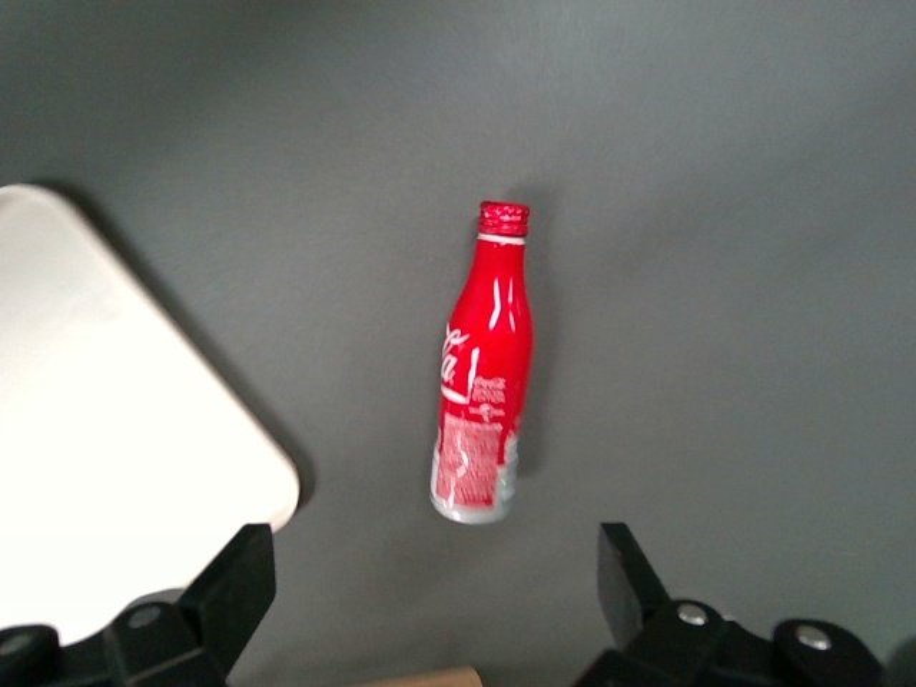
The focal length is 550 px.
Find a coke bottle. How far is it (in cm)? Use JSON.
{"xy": [485, 378], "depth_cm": 29.7}
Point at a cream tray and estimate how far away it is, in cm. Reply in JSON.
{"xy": [100, 430], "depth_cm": 35.8}
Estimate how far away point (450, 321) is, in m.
0.309
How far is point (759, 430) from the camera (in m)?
0.357
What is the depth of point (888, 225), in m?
0.324
